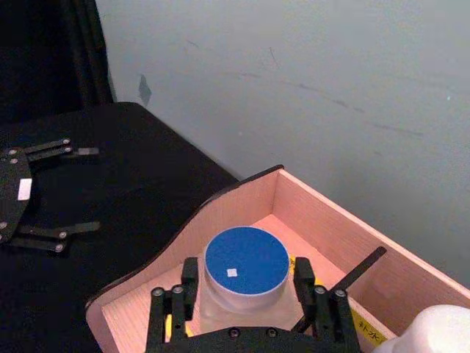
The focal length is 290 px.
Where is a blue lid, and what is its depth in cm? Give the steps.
Position in the image: (247, 260)
Edge pixels: (205, 260), (288, 260)
Span in the image = 288 - 205 = 83 px
Physical span ~ 4.2 cm
Distance from the camera = focal length * physical span / span in the image = 290 * 4.2 / 83 = 14.7 cm
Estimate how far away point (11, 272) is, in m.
0.322
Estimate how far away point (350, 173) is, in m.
0.314
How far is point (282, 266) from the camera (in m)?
0.146
